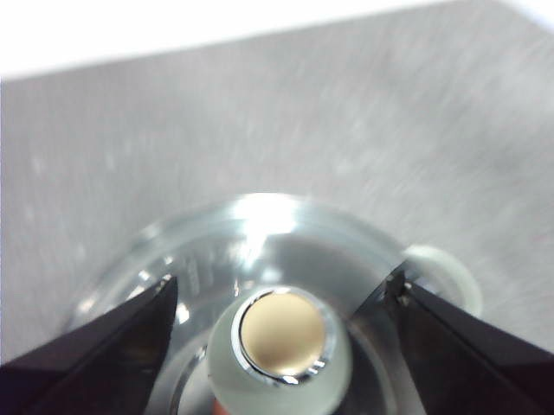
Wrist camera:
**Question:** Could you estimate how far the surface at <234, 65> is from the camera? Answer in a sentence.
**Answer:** The photo places the surface at <234, 65> at a depth of 60.4 centimetres.

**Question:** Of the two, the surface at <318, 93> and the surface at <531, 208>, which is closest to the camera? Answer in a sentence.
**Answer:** Between the surface at <318, 93> and the surface at <531, 208>, the one more in the foreground is the surface at <531, 208>.

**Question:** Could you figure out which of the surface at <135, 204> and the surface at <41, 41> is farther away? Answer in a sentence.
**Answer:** Depth comparison of the surface at <135, 204> and the surface at <41, 41>: the farther is the surface at <41, 41>.

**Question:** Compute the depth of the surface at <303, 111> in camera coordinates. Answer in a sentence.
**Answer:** In this image, the depth of the surface at <303, 111> is roughly 54.9 centimetres.

